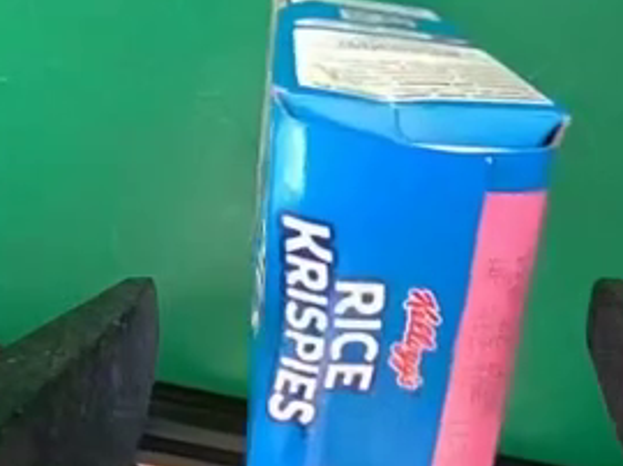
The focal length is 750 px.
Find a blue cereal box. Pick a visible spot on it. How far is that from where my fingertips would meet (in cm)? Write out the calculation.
Where the fingertips would meet: at (378, 310), depth ~ 11.0 cm
Blue cereal box: at (398, 257), depth ~ 10.0 cm
Ahead = object depth - fingertip depth = 10.0 - 11.0 = -1.0 cm
Right of the fingertips ~ 0.2 cm
Down from the fingertips ~ -0.9 cm
Straight-line distance = sqrt(ahead**2 + right**2 + down**2) = sqrt((-1.0)**2 + 0.2**2 + (-0.9)**2) = 1.4 cm
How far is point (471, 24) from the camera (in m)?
0.221
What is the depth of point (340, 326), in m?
0.103
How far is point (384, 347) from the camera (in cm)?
10.4
